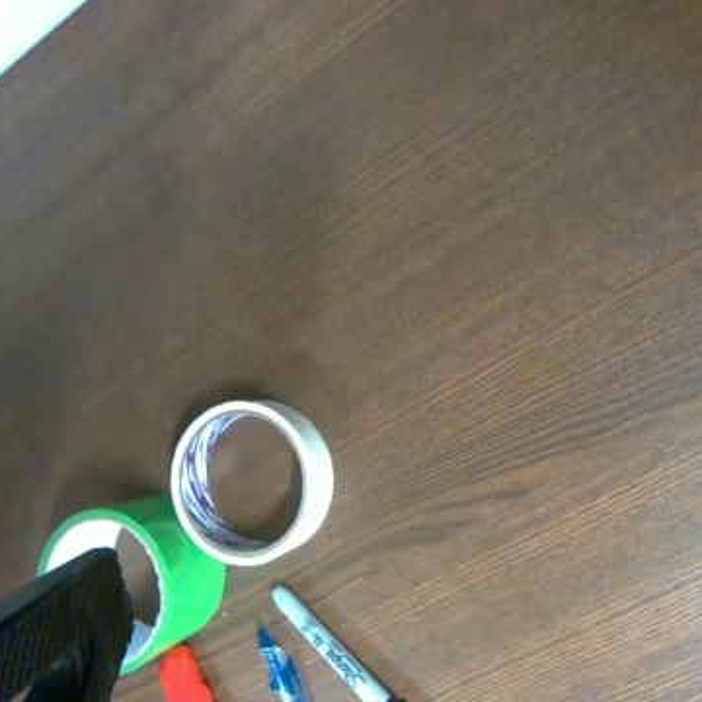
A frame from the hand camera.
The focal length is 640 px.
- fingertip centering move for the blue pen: Left 9.0 cm, then down 23.9 cm
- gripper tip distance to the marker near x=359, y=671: 28.7 cm
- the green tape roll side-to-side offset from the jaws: Left 13.7 cm
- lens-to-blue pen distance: 35.7 cm
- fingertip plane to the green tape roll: 19.2 cm
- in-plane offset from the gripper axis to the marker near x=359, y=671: Left 4.2 cm, then down 23.0 cm
